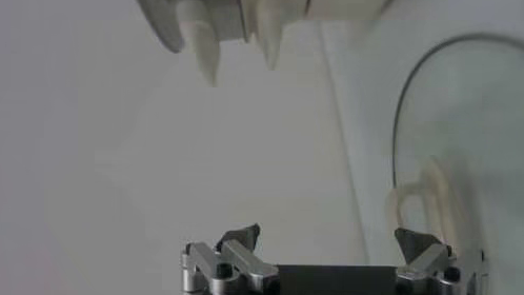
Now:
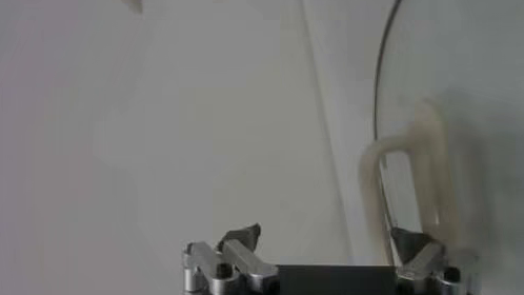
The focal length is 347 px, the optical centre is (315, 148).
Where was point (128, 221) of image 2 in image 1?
[178, 245]
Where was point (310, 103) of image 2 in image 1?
[334, 139]
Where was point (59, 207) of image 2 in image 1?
[120, 232]
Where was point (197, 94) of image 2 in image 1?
[237, 133]
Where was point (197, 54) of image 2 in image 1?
[237, 99]
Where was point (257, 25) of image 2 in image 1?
[287, 73]
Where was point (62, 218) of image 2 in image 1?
[123, 242]
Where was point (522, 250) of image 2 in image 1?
[510, 264]
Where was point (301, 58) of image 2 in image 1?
[325, 100]
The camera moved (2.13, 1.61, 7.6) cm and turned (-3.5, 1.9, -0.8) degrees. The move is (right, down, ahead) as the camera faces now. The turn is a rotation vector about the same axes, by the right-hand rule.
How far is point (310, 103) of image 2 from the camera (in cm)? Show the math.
Same point in image 1: (334, 139)
Lens distortion: small
Without the rotation = (334, 139) rotated by (3.5, -1.9, 0.8) degrees = (323, 118)
Disparity in y = 118 - 103 = 15 px
Pixels from centre = 118 - 148 = -30 px
Depth = (focal length · move down - pixels from centre · move ahead) / disparity = (347 · 1.61 - (-30) · 7.6) / 15 = (558.67 - (-228)) / 15 = 786.67 / 15 = 52.4 cm
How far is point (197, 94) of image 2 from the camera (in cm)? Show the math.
Same point in image 1: (237, 133)
Lens distortion: small
Without the rotation = (237, 133) rotated by (3.5, -1.9, 0.8) degrees = (225, 110)
Disparity in x = 225 - 197 = 28 px
Pixels from centre = 225 - 315 = -90 px
Depth = (focal length · move right - pixels from centre · move ahead) / disparity = (347 · 2.13 - (-90) · 7.6) / 28 = (739.11 - (-684)) / 28 = 1423.11 / 28 = 50.8 cm
